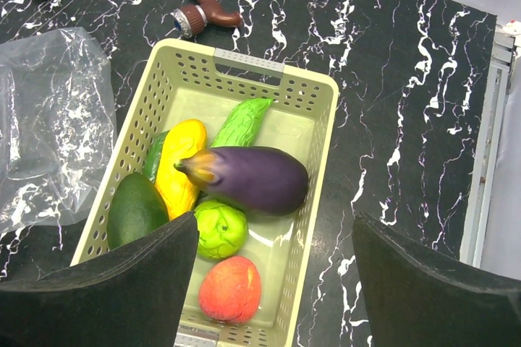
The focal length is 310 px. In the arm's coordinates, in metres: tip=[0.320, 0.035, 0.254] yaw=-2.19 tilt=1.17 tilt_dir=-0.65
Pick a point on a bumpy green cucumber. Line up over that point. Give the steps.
Bumpy green cucumber: pixel (238, 131)
Going straight down, the gripper lands at: (259, 250)
Error right in the picture ≈ -0.027 m
Error up in the picture ≈ 0.131 m
Picture right, in the arm's axes = (cos(yaw), sin(yaw)) = (cos(-2.19), sin(-2.19)) = (-0.580, -0.814)
Picture up, in the arm's axes = (-sin(yaw), cos(yaw)) = (0.814, -0.580)
Move = error right · picture right + error up · picture up = -0.027 · (-0.580, -0.814) + 0.131 · (0.814, -0.580) = (0.122, -0.054) m
Goal = tip + move = (0.320, 0.035) + (0.122, -0.054) = (0.442, -0.019) m
Length of the move = √(0.122² + (-0.054)²) = 0.133 m
Already lined up (within 0.02 m)? 0.133 ≥ 0.02, so no
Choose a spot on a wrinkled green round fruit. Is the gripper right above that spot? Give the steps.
Wrinkled green round fruit: pixel (221, 220)
Going straight down, the gripper lands at: (259, 250)
Error right in the picture ≈ -0.040 m
Error up in the picture ≈ 0.025 m
Picture right, in the arm's axes = (cos(yaw), sin(yaw)) = (cos(-2.19), sin(-2.19)) = (-0.580, -0.814)
Picture up, in the arm's axes = (-sin(yaw), cos(yaw)) = (0.814, -0.580)
Move = error right · picture right + error up · picture up = -0.040 · (-0.580, -0.814) + 0.025 · (0.814, -0.580) = (0.044, 0.018) m
Goal = tip + move = (0.320, 0.035) + (0.044, 0.018) = (0.364, 0.053) m
Length of the move = √(0.044² + 0.018²) = 0.048 m
Lined up (within 0.02 m)? 0.048 ≥ 0.02, so no
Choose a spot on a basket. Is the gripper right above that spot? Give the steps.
Basket: pixel (184, 90)
Going straight down, the gripper lands at: (259, 250)
Error right in the picture ≈ -0.101 m
Error up in the picture ≈ 0.207 m
Picture right, in the arm's axes = (cos(yaw), sin(yaw)) = (cos(-2.19), sin(-2.19)) = (-0.580, -0.814)
Picture up, in the arm's axes = (-sin(yaw), cos(yaw)) = (0.814, -0.580)
Move = error right · picture right + error up · picture up = -0.101 · (-0.580, -0.814) + 0.207 · (0.814, -0.580) = (0.227, -0.038) m
Goal = tip + move = (0.320, 0.035) + (0.227, -0.038) = (0.547, -0.003) m
Length of the move = √(0.227² + (-0.038)²) = 0.230 m
Lined up (within 0.02 m)? 0.230 ≥ 0.02, so no
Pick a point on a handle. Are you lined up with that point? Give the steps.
Handle: pixel (234, 59)
Going straight down, the gripper lands at: (259, 250)
Error right in the picture ≈ -0.033 m
Error up in the picture ≈ 0.199 m
Picture right, in the arm's axes = (cos(yaw), sin(yaw)) = (cos(-2.19), sin(-2.19)) = (-0.580, -0.814)
Picture up, in the arm's axes = (-sin(yaw), cos(yaw)) = (0.814, -0.580)
Move = error right · picture right + error up · picture up = -0.033 · (-0.580, -0.814) + 0.199 · (0.814, -0.580) = (0.181, -0.089) m
Goal = tip + move = (0.320, 0.035) + (0.181, -0.089) = (0.501, -0.054) m
Length of the move = √(0.181² + (-0.089)²) = 0.202 m
Lined up (within 0.02 m)? 0.202 ≥ 0.02, so no
